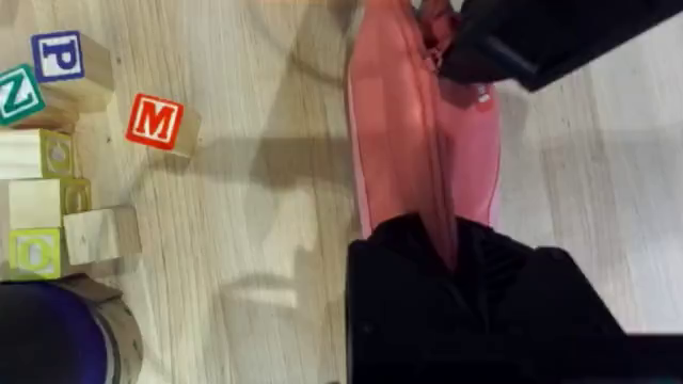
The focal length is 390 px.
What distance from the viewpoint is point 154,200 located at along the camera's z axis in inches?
10.26

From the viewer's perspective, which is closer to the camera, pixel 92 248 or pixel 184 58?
pixel 92 248

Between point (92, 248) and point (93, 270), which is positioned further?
point (93, 270)

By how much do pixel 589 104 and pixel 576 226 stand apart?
8.4cm

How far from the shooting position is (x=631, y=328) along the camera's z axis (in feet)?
0.859

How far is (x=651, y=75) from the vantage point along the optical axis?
26.5 centimetres

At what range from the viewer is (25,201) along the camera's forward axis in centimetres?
23.1

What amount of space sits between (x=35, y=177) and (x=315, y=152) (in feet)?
0.554

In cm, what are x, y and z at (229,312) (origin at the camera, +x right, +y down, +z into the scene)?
(-7.2, 7.8, 26.0)

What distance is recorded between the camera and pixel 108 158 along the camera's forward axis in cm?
26.1

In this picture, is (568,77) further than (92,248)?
Yes

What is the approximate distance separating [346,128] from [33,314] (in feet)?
0.663

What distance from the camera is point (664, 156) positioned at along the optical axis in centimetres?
26.4

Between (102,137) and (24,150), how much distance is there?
0.044m

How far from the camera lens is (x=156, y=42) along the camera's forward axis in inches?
10.33

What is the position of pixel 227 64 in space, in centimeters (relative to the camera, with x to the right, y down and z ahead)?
(-7.5, -8.9, 26.3)

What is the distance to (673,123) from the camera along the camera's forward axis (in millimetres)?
264
